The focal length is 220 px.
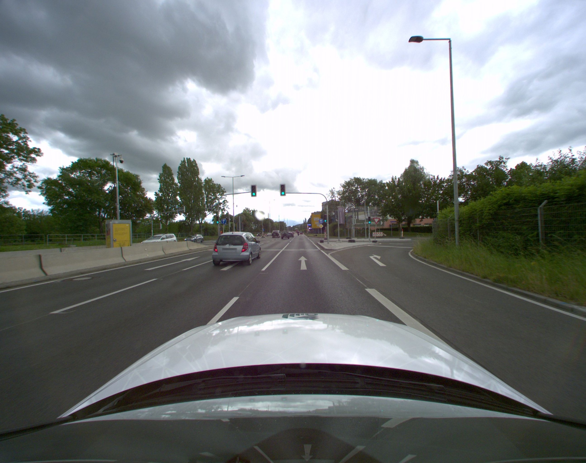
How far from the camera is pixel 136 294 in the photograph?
5.57m

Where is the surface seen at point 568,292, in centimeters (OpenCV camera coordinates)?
(564, 127, 456)

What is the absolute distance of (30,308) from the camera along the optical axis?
4.59 metres

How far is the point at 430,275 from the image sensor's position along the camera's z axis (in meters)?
7.55

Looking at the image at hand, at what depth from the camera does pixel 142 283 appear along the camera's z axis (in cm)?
676

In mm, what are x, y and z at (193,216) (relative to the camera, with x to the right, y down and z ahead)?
(-26597, -3391, 56429)

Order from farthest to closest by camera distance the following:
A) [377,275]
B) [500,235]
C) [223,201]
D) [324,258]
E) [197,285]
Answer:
[223,201] > [324,258] > [500,235] > [377,275] > [197,285]

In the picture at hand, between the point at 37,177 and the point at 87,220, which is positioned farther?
the point at 87,220

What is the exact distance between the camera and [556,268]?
532cm

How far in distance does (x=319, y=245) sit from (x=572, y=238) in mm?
17776

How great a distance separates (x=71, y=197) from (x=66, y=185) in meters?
1.79

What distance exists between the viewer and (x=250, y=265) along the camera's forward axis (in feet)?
33.8

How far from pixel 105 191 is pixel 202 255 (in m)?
42.0

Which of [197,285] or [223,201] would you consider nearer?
[197,285]

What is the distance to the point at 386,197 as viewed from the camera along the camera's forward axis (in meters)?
47.3

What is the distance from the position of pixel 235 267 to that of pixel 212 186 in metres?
66.9

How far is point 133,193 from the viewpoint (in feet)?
128

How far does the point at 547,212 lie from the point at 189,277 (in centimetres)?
1217

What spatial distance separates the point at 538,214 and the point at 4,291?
16064mm

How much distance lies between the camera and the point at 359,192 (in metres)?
62.0

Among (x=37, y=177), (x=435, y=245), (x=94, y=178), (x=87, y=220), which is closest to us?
(x=435, y=245)

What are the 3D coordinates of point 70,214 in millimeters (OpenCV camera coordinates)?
(-32500, -2273, 31486)

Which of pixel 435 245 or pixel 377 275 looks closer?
pixel 377 275
